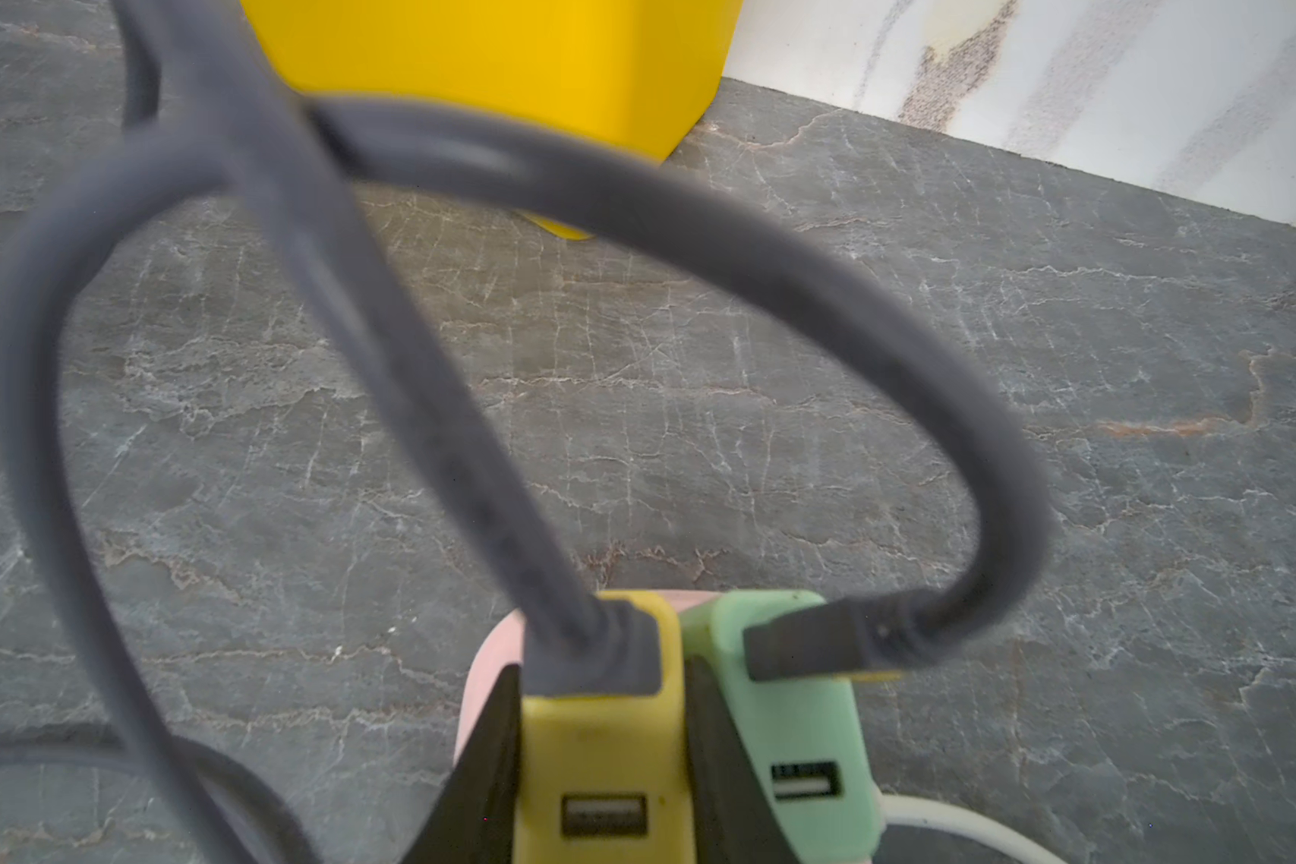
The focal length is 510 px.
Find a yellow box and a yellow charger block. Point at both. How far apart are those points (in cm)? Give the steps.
Yellow box: pixel (582, 48), depth ~ 16.2 cm
Yellow charger block: pixel (603, 808), depth ~ 7.4 cm
Difference across the image ~ 16.0 cm
Depth difference = 16.2 - 7.4 = 8.8 cm
Straight-line distance = sqrt(difference across the image**2 + depth difference**2) = sqrt(16.0**2 + 8.8**2) = 18.3 cm
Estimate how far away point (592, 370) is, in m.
0.203
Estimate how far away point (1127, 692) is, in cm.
16.4
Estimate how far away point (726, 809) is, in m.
0.064
